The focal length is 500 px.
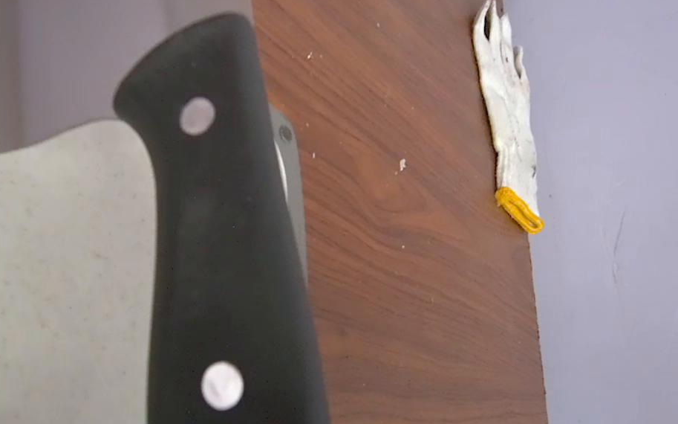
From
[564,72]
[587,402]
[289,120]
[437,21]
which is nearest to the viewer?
[289,120]

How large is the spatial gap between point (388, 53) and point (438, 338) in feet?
0.64

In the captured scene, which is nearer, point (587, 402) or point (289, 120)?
point (289, 120)

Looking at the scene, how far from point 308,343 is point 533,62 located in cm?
68.6

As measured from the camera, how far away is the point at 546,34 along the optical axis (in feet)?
2.29

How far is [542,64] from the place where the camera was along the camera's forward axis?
2.262 ft

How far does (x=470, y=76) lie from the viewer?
1.713 ft

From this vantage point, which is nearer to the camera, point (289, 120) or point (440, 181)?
point (289, 120)

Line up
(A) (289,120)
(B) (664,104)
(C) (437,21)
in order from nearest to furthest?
(A) (289,120), (C) (437,21), (B) (664,104)

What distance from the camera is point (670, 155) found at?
0.59 metres

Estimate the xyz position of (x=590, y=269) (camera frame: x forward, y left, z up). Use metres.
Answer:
(0.582, -0.246, -0.059)

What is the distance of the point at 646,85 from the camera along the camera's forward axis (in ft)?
2.04

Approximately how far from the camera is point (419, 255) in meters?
0.38

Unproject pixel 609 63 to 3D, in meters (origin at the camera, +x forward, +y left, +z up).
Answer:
(0.648, -0.282, 0.145)

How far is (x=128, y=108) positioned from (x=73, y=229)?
0.290 ft

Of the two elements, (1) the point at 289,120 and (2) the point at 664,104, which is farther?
(2) the point at 664,104

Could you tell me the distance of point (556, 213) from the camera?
0.62m

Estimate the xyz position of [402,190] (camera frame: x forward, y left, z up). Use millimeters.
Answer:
(373, -40, 12)

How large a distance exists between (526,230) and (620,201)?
0.11 meters

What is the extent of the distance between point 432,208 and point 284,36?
0.17 metres

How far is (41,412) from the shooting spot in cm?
13.4

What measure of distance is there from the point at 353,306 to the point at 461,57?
298mm

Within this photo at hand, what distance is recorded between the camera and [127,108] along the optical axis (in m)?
0.09
